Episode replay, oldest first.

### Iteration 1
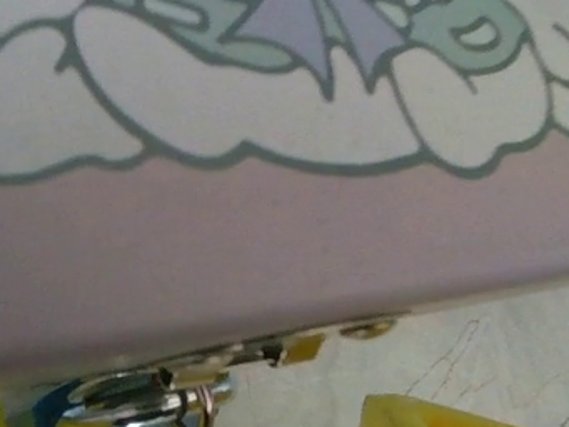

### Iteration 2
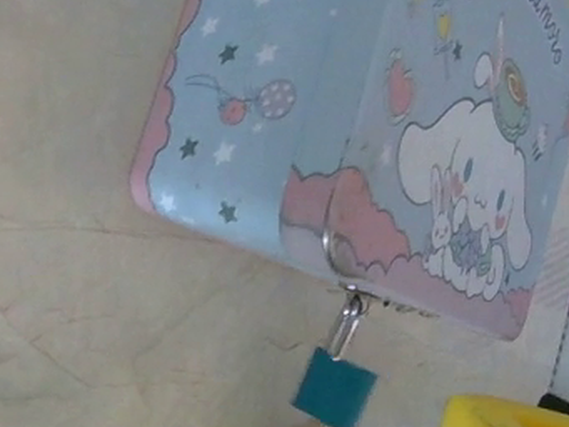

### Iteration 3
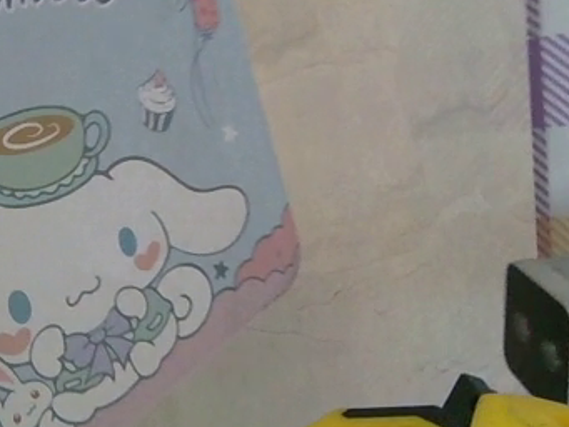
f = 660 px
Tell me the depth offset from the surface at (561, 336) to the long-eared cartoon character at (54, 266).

-0.053 meters

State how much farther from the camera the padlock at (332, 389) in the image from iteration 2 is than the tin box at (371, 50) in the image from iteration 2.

0.084 meters

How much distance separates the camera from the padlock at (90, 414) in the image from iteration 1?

0.077 meters

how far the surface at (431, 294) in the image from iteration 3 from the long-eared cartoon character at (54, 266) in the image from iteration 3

0.349 meters

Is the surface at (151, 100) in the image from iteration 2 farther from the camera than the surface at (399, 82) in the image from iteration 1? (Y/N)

Y

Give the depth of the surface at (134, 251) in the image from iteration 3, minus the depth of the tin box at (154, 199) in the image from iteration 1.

0.134 meters

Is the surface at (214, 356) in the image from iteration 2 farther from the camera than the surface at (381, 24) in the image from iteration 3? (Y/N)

N

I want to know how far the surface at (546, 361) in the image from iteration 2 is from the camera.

0.635 meters

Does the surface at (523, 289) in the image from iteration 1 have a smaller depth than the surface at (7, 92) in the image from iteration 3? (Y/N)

Y

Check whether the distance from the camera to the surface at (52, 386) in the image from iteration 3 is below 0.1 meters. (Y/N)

N

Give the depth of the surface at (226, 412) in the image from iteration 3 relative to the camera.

0.309 meters

